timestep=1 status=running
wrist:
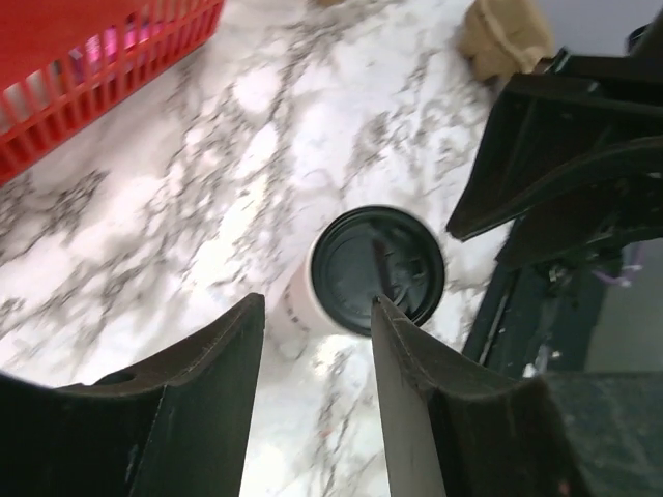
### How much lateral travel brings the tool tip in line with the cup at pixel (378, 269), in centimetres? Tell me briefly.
Maybe 3.7 cm to the right.

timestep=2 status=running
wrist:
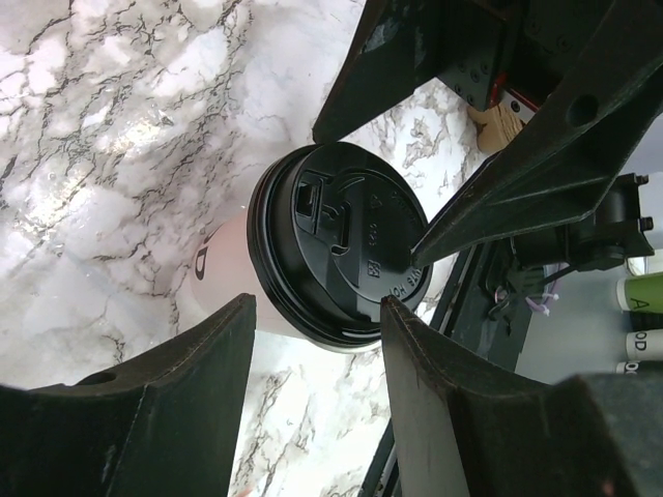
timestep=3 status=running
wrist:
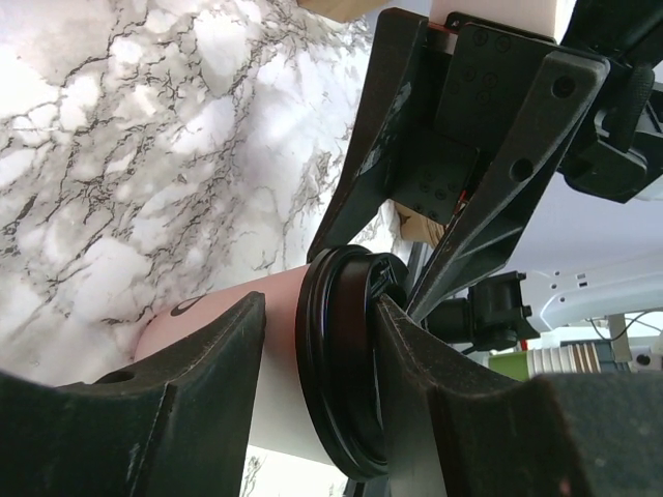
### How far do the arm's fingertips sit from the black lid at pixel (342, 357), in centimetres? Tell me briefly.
Estimated at 2.4 cm.

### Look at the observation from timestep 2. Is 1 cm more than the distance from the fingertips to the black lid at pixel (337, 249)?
no

